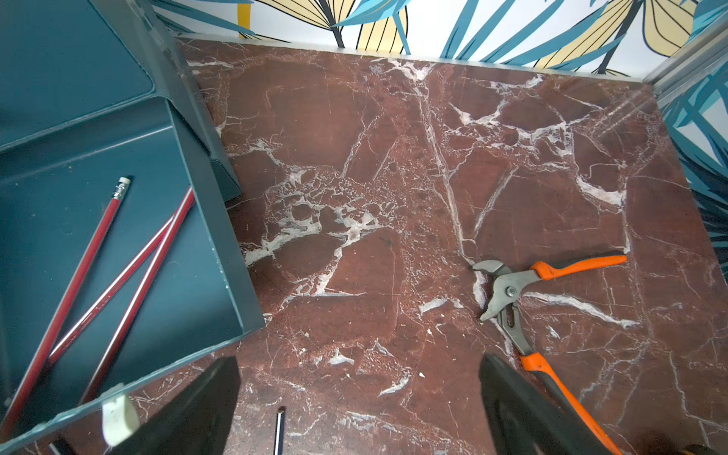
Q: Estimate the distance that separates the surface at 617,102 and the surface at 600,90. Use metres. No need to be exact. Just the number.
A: 0.03
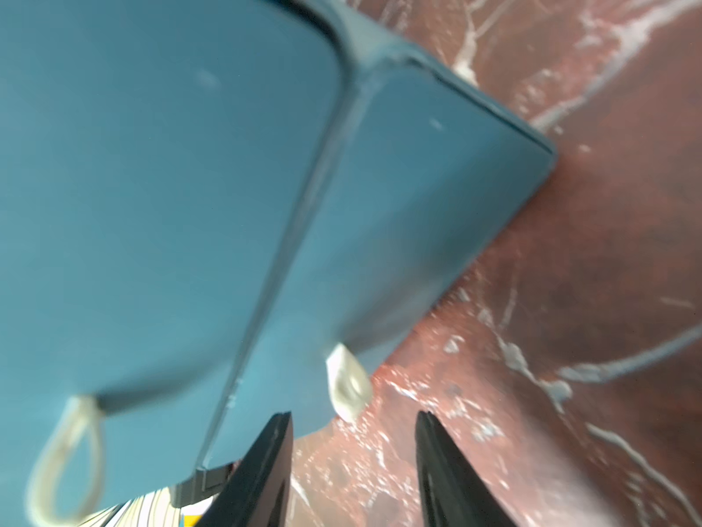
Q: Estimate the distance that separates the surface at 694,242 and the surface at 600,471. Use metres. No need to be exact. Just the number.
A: 0.06
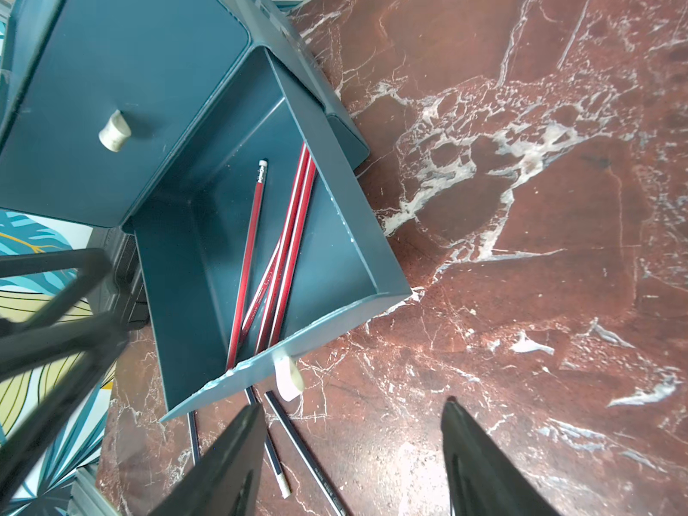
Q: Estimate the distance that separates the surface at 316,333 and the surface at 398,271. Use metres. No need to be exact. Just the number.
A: 0.06
